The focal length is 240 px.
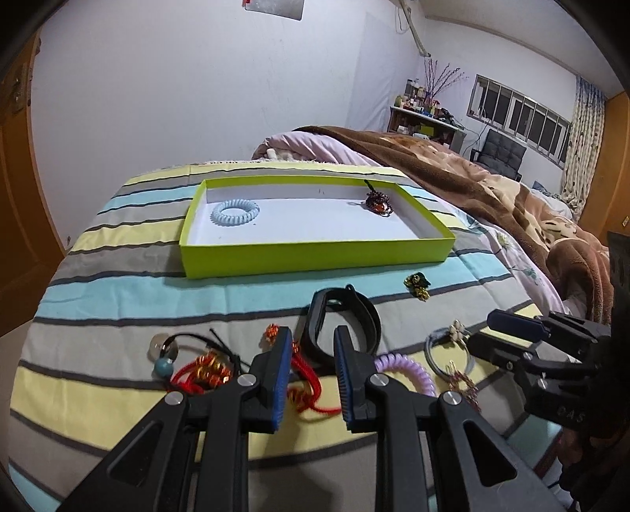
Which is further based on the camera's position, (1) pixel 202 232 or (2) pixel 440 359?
(1) pixel 202 232

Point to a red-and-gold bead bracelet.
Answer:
(205, 370)

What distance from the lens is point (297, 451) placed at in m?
0.106

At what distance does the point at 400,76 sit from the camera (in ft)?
5.597

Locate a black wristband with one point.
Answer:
[342,322]

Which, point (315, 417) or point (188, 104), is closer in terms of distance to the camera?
point (315, 417)

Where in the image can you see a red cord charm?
(303, 373)

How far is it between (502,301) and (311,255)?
0.746ft

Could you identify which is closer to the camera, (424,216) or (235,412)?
(235,412)

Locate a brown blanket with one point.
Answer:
[491,189]

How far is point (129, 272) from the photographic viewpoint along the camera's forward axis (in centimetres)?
17.9

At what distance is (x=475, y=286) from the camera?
0.755ft

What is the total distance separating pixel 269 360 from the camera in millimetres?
90

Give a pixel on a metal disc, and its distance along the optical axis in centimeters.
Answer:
(163, 354), 12.8 centimeters

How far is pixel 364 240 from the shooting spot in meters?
0.202

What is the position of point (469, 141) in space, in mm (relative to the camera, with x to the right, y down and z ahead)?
(1617, -1323, 1828)

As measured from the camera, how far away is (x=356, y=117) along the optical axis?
172.2 cm

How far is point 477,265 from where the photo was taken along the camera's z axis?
260mm

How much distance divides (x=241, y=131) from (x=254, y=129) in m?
0.087

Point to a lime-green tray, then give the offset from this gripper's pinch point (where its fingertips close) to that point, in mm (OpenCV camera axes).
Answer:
[315,258], offset (3, -45, 72)

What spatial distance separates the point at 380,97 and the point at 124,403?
8.113 feet

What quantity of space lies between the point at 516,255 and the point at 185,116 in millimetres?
1410

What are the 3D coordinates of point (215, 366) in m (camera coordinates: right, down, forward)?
(-0.058, 0.058, 0.131)
